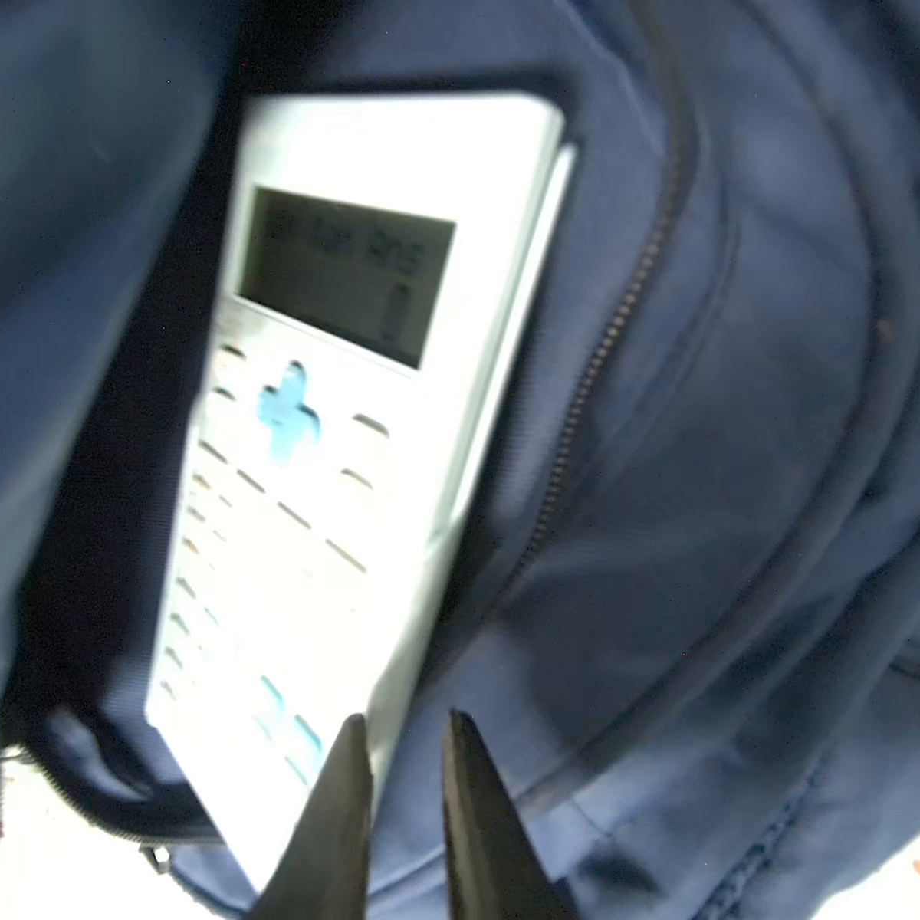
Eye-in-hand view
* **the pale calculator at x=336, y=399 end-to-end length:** 18cm
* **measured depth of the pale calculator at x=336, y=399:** 11cm
